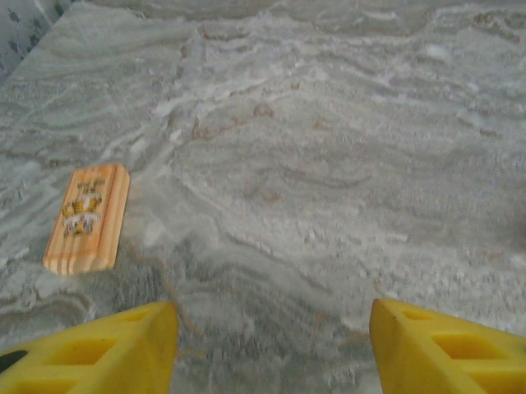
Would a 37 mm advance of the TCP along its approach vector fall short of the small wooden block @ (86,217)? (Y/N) Y
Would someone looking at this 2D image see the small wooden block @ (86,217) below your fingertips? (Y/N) N
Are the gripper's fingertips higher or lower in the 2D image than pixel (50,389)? Higher
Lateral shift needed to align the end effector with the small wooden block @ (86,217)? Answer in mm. Left by 95 mm
